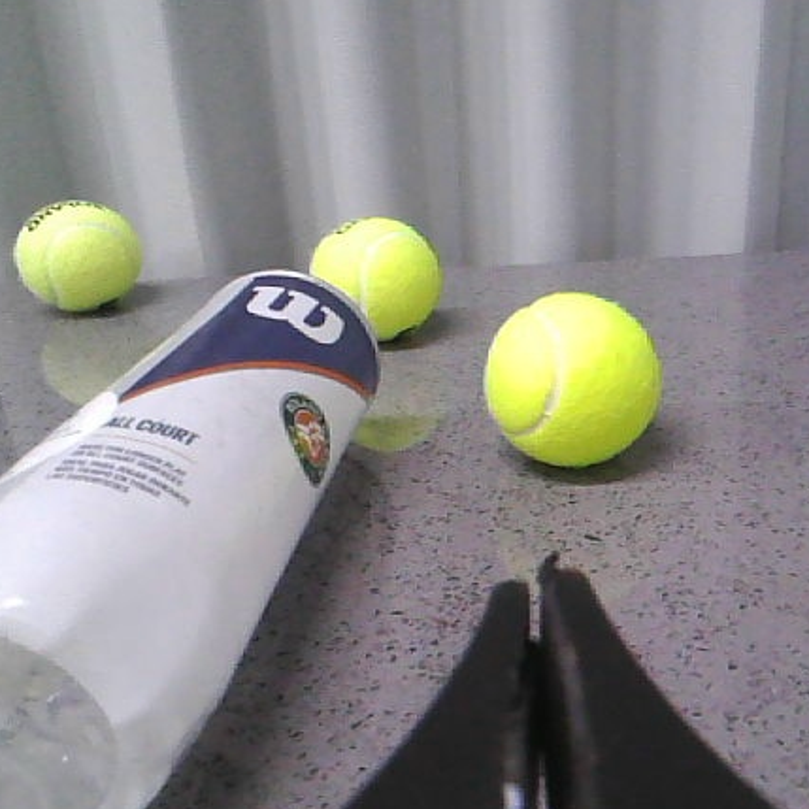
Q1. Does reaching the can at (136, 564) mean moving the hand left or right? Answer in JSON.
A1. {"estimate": "left"}

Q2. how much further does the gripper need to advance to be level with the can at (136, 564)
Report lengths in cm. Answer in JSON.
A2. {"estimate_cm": 7.1}

